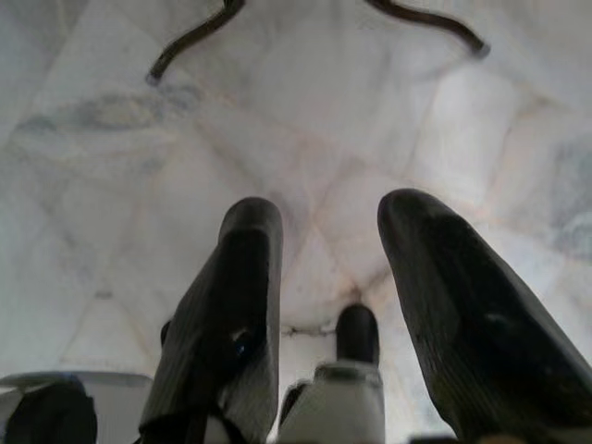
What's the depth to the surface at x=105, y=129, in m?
0.755 metres
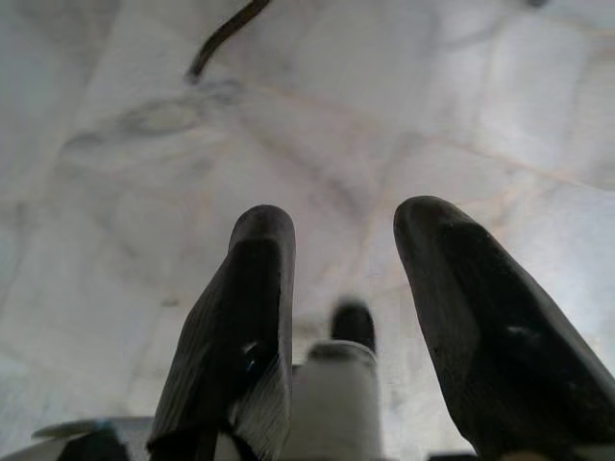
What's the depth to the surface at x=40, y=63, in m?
0.873 metres
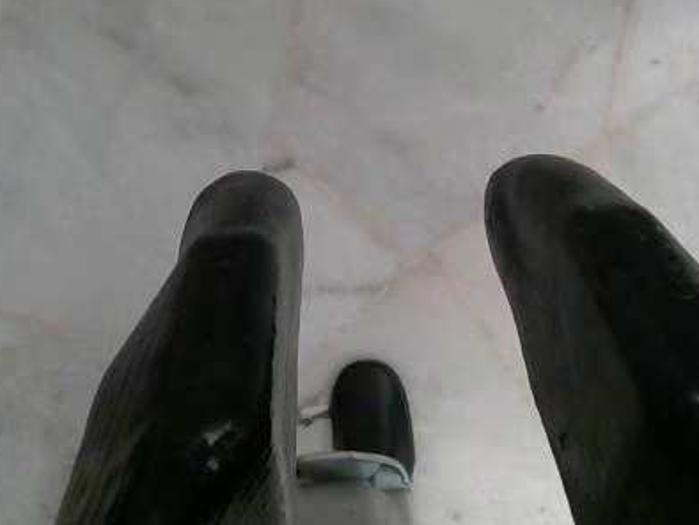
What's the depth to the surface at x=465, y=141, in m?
0.673 metres
